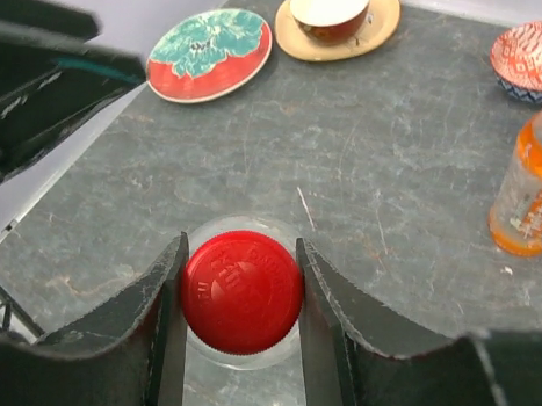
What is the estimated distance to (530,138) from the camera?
35.8 centimetres

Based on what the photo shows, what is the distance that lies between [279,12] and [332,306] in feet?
2.39

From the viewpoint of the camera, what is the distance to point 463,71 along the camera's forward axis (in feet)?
2.05

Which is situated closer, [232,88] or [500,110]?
[500,110]

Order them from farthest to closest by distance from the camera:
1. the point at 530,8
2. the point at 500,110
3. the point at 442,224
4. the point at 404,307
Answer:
the point at 530,8 → the point at 500,110 → the point at 442,224 → the point at 404,307

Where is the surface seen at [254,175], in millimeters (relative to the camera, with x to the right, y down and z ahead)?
(-22, -37, 615)

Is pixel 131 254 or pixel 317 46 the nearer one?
pixel 131 254

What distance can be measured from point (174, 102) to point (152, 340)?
680 millimetres

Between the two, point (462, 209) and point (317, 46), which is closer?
point (462, 209)

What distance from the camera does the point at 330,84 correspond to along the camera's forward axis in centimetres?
66.9

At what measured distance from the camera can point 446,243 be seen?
509 millimetres

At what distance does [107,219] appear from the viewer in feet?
2.07

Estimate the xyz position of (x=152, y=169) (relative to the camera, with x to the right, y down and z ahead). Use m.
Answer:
(-0.175, -0.049, 0.660)

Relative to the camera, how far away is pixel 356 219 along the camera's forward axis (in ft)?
1.80

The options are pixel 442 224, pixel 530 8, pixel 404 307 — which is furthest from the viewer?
pixel 530 8

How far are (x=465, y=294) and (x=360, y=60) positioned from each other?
0.37 metres

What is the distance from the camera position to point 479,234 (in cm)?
50.5

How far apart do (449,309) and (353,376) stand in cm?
44.9

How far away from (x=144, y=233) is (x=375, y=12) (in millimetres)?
485

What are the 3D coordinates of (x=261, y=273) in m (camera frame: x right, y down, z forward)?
(-0.002, 0.017, 0.114)

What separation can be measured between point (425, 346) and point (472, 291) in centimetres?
45.4

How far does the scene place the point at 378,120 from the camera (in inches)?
24.21

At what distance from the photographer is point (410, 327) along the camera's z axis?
8.1 cm
